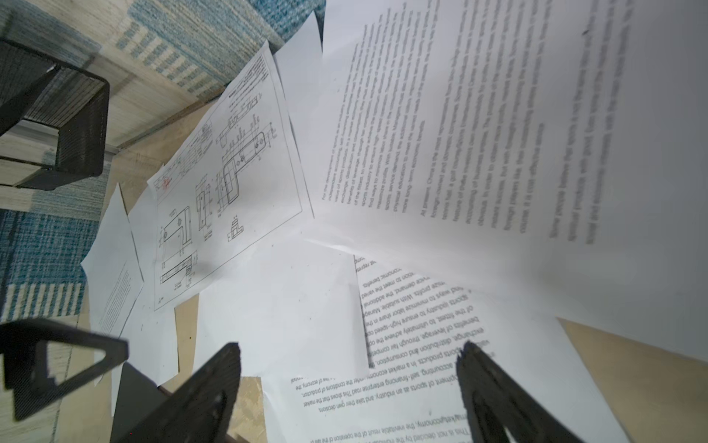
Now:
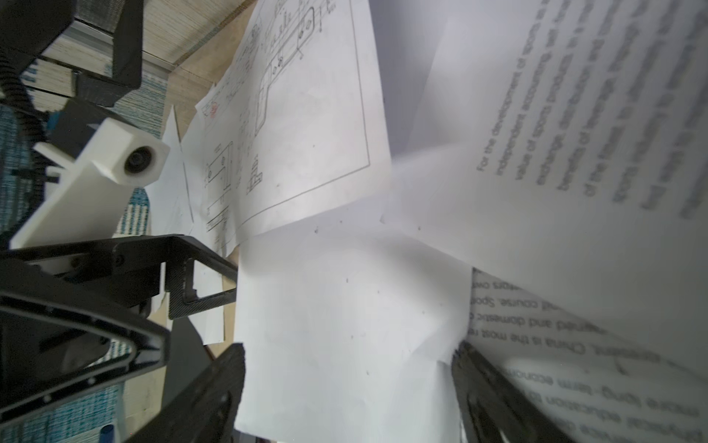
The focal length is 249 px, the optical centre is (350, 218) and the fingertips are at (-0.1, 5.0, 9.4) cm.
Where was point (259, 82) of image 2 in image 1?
[220, 167]
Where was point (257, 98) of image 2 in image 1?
[221, 177]
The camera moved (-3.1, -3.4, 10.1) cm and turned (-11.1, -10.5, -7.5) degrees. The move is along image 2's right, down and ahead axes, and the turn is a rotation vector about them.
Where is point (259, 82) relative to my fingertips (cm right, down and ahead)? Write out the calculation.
In image 1: (220, 167)
Lens distortion: small, but non-square pixels can throw off triangulation
Depth by eye: about 19.1 cm
Right of the camera: about -7.0 cm
Down from the camera: about -9.8 cm
Offset = (right, down, depth) - fingertips = (-7.0, -9.8, 19.1) - (-0.1, 5.0, 9.4) = (-6.9, -14.8, 9.7) cm
Between the fingers? no
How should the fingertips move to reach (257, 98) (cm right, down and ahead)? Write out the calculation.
In image 1: (221, 177)
Lens distortion: small, but non-square pixels can throw off triangulation
Depth by eye: about 19.0 cm
Right of the camera: about -7.1 cm
Down from the camera: about -8.6 cm
Offset = (right, down, depth) - fingertips = (-7.1, -8.6, 19.0) - (-0.1, 5.0, 9.4) = (-7.0, -13.6, 9.6) cm
Between the fingers? no
